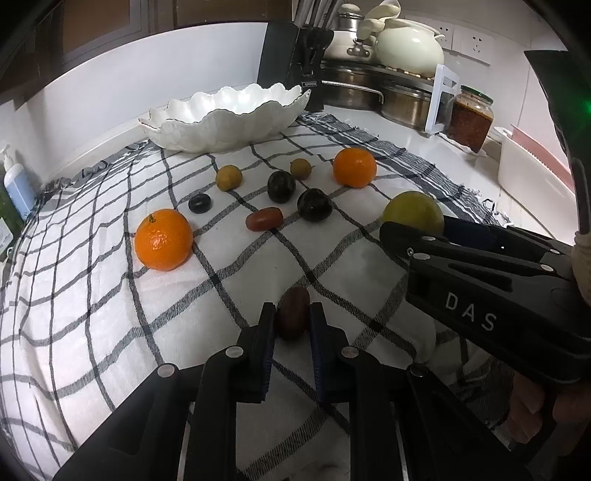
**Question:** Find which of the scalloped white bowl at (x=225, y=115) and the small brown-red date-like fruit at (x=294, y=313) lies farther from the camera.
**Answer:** scalloped white bowl

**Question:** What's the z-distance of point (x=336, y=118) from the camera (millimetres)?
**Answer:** 372

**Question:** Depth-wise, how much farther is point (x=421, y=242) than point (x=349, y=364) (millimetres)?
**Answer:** 26

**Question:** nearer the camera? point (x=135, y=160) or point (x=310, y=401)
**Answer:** point (x=310, y=401)

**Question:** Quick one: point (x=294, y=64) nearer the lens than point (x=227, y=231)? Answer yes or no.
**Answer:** No.

